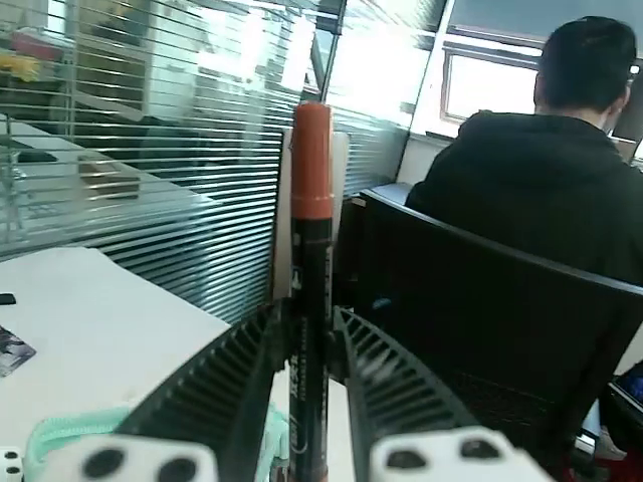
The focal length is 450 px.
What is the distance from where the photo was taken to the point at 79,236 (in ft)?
2.58

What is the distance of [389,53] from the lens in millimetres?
1456

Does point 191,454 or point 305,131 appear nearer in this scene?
point 191,454

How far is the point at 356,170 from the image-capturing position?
60.17 inches

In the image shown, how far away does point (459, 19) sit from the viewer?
164.6 cm

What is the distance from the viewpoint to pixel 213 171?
99.5cm

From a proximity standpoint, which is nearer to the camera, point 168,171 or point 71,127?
point 71,127

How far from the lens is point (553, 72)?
0.84m

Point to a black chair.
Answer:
[482, 302]

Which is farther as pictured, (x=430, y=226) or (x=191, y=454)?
(x=430, y=226)

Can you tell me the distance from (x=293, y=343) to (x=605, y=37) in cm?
91.4

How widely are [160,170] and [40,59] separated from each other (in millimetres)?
276

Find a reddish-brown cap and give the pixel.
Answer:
(309, 141)

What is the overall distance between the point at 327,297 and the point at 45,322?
0.58 m

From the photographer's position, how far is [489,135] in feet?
2.80

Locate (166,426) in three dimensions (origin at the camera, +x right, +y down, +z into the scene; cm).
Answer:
(-3.0, 3.3, 8.2)

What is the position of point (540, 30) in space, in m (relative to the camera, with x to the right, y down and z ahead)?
(0.715, -0.726, 1.565)

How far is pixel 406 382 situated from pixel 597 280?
0.65 m

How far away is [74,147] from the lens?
73.6cm
